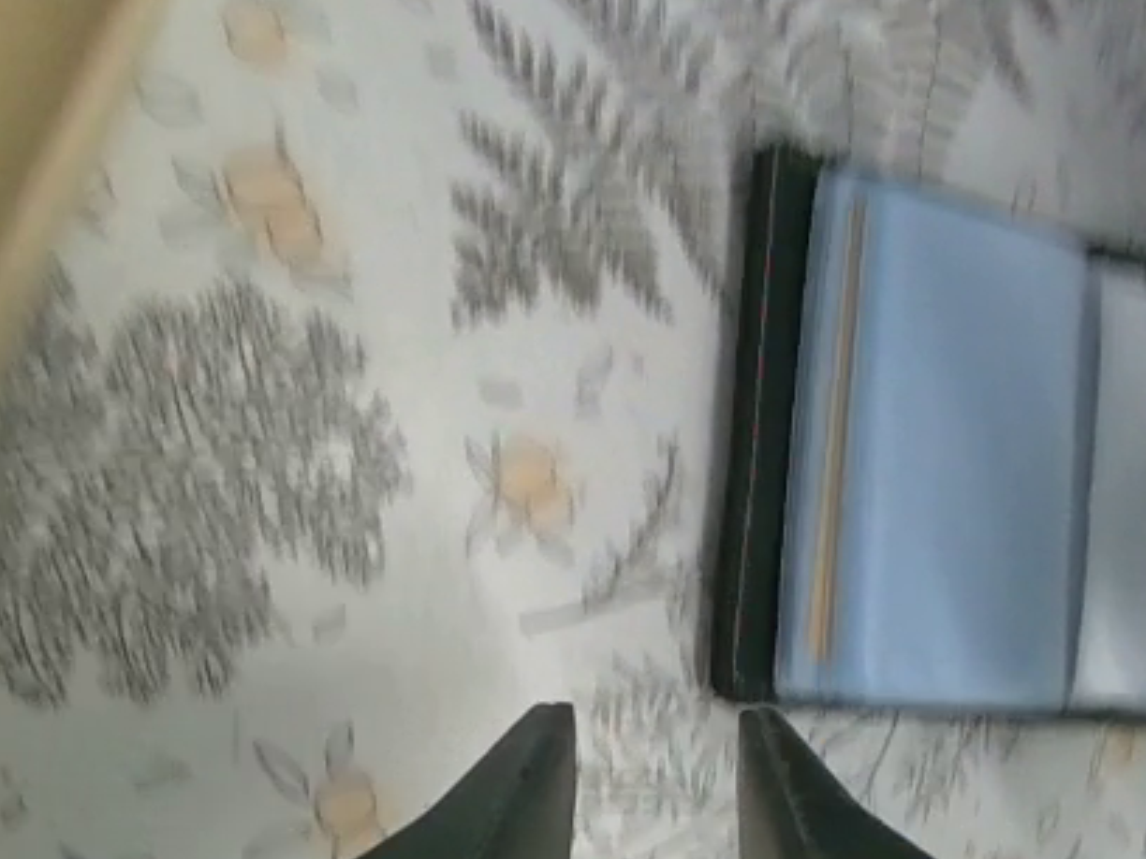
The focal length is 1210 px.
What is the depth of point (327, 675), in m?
0.186
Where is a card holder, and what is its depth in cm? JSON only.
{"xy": [1043, 461], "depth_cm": 23.9}
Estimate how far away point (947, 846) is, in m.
0.244
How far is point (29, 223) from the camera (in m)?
0.166
